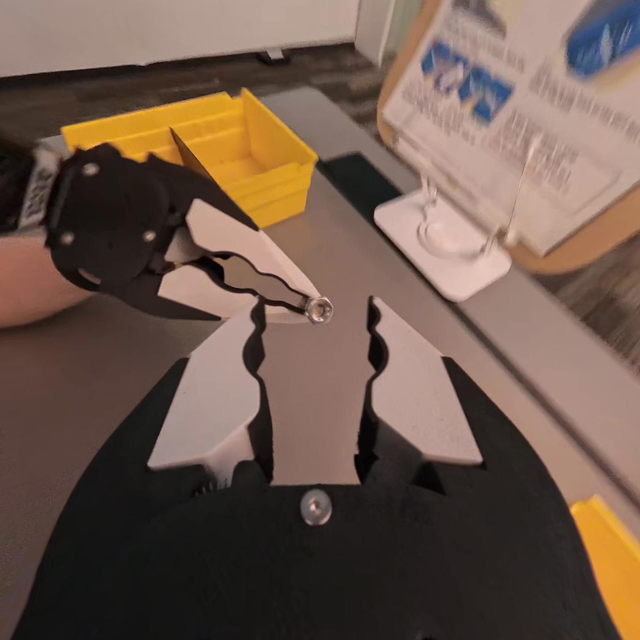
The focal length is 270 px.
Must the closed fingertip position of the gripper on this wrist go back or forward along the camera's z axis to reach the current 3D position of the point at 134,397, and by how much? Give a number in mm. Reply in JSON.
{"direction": "forward", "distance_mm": 157}

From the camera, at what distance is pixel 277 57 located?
7.651ft

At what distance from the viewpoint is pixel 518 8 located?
26.1 centimetres

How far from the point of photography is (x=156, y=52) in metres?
2.029

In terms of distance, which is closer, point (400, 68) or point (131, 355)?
point (131, 355)

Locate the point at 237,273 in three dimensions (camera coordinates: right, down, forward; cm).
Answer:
(-12.5, -7.0, 40.7)

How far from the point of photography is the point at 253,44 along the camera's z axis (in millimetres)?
2326

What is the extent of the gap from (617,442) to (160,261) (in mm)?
559

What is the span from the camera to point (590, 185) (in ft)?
0.842

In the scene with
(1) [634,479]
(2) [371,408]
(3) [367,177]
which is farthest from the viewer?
(3) [367,177]

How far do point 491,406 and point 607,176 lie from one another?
32.0cm

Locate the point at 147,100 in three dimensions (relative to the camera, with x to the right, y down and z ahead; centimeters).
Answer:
(-121.7, -154.8, 189.0)

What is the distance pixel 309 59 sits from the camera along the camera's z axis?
2.502 meters

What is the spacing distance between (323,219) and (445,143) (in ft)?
0.704

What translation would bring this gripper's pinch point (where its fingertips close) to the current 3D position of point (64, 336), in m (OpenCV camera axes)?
(-0.314, 0.035, 0.180)

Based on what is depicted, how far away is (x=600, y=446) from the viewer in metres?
0.347

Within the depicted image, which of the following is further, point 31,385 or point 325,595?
point 31,385

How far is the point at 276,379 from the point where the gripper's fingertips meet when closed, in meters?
0.214

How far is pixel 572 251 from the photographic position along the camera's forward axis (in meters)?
0.277

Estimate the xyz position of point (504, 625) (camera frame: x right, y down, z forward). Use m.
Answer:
(0.026, 0.043, 0.038)

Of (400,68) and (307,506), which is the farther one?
(400,68)

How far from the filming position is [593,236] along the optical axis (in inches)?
10.39

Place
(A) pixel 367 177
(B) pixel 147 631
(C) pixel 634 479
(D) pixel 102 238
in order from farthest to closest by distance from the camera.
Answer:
(A) pixel 367 177
(C) pixel 634 479
(D) pixel 102 238
(B) pixel 147 631

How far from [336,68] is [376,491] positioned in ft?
11.095

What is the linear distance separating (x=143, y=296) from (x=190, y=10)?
300.4 centimetres

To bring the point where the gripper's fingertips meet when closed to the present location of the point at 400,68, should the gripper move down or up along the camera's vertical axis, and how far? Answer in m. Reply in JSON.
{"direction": "up", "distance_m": 0.316}

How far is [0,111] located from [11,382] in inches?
99.44
